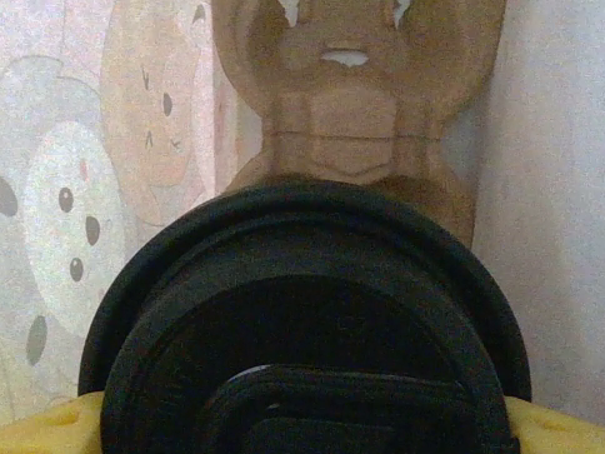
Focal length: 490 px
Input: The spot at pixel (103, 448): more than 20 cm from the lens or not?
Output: No.
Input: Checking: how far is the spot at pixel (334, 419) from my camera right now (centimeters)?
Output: Roughly 8 cm.
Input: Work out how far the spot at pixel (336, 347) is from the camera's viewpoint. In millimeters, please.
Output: Roughly 77 mm.
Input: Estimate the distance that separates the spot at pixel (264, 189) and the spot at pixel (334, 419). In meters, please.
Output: Roughly 0.04 m.
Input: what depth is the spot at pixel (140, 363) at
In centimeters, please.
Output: Roughly 8 cm.
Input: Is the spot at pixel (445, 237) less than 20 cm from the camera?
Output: Yes.
